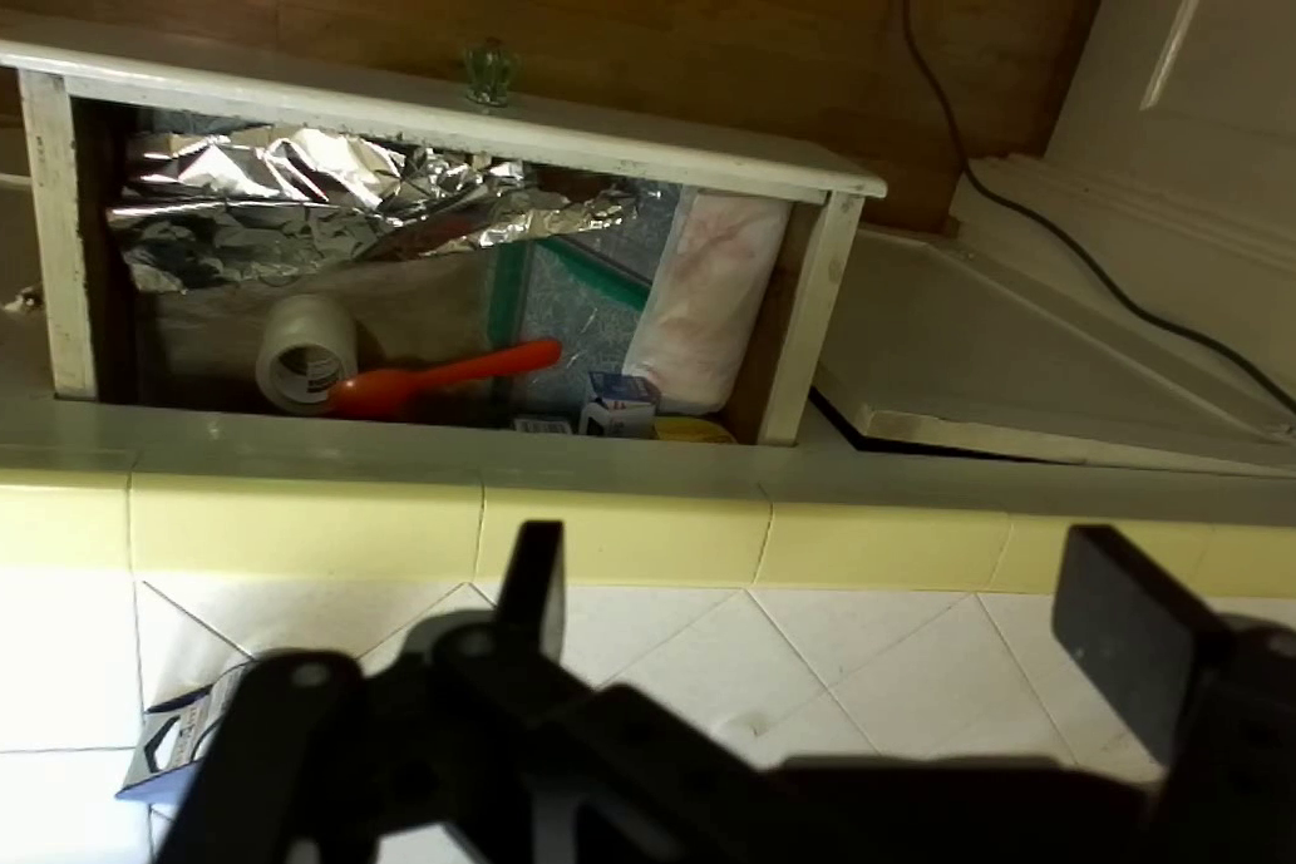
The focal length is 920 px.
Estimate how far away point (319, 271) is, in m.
0.56
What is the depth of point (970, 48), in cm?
129.1
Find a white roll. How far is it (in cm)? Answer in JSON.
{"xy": [306, 346], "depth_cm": 54.6}
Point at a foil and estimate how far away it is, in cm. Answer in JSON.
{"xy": [267, 202], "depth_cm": 51.5}
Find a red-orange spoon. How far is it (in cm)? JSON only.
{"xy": [373, 396], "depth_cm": 56.3}
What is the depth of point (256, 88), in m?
0.44
